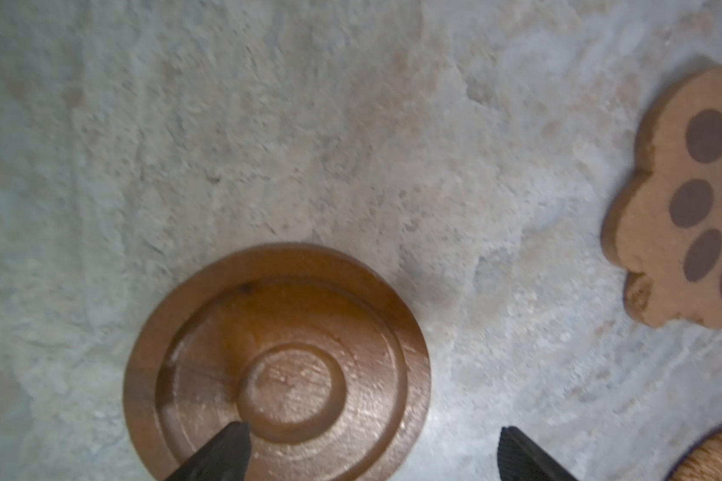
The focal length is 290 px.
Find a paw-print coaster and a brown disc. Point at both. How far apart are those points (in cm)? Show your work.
Paw-print coaster: at (702, 222), depth ≈ 13.0 cm
Brown disc: at (284, 342), depth ≈ 10.9 cm
Difference in the image plane ≈ 18.8 cm
Depth difference = 13.0 - 10.9 = 2.1 cm
Straight-line distance = √(difference in the image plane² + depth difference²) = √(18.8² + 2.1²) = 18.9 cm
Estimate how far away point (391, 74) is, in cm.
10.1
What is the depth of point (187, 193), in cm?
9.6
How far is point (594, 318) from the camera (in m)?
0.139
